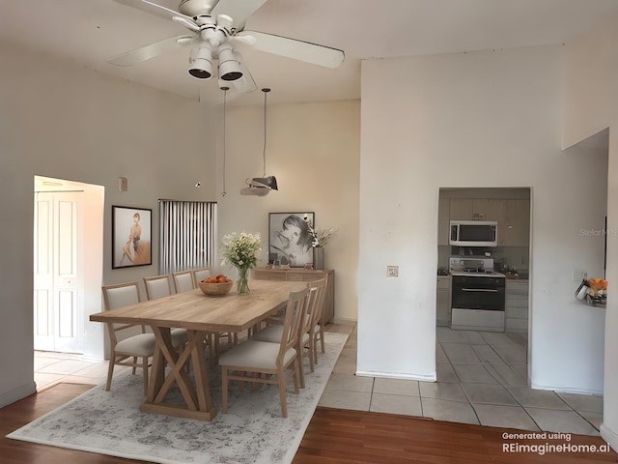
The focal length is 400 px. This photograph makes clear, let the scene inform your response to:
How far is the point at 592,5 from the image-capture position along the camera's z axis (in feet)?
9.33

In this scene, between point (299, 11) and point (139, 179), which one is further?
point (139, 179)

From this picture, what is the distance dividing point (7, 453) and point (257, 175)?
4519 millimetres

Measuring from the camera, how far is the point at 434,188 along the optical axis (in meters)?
3.76

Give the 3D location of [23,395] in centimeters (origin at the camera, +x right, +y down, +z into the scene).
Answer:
(-246, 141, 342)

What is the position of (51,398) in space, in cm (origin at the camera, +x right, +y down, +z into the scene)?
(-220, 143, 339)

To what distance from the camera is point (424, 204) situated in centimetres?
379

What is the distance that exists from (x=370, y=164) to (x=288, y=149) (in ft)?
8.23

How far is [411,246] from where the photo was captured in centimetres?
382

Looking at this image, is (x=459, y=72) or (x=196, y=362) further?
(x=459, y=72)

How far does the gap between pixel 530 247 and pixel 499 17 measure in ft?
6.53

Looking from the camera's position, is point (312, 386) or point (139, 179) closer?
point (312, 386)

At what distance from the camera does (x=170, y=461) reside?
7.91 ft

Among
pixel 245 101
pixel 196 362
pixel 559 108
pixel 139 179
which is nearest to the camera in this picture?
pixel 196 362

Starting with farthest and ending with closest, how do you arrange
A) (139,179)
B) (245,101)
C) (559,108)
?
(245,101)
(139,179)
(559,108)

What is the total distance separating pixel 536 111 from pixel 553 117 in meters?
0.15

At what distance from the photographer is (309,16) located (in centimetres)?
307

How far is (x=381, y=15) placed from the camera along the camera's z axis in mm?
3057

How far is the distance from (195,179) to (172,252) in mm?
1150

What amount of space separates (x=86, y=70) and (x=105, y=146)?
30.7 inches

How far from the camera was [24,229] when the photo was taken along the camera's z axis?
348 centimetres

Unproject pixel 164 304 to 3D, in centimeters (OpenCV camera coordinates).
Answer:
(-121, 61, 332)

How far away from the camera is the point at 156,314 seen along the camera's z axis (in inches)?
115
